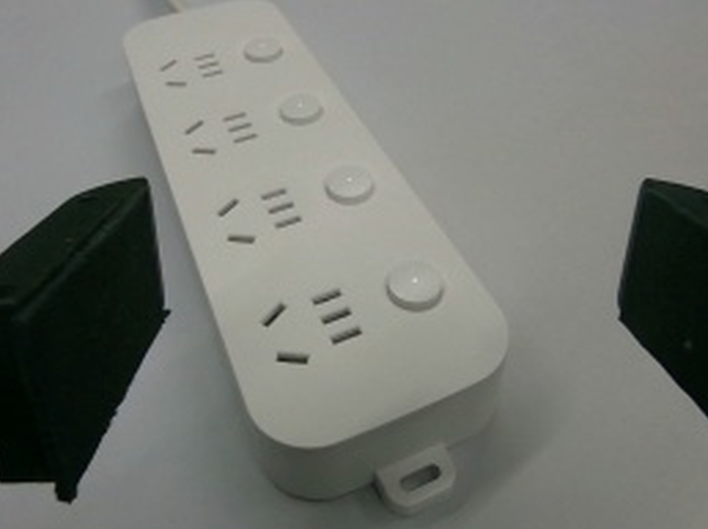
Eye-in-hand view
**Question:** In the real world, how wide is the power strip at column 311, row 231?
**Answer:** I'd estimate 0.07 m.

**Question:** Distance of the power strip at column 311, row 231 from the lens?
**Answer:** Roughly 0.17 m from the viewpoint.

